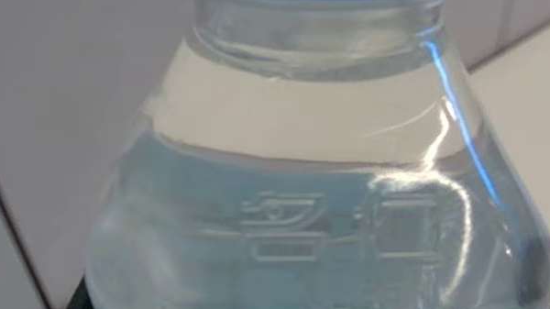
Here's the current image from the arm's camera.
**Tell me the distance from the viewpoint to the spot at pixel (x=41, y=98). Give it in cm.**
26 cm

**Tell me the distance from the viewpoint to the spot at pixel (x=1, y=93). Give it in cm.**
24 cm

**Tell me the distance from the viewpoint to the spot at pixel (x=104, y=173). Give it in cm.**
30 cm

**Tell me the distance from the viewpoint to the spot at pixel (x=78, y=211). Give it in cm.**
29 cm

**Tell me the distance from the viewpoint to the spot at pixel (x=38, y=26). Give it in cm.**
25 cm

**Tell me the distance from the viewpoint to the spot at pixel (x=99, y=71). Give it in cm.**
27 cm

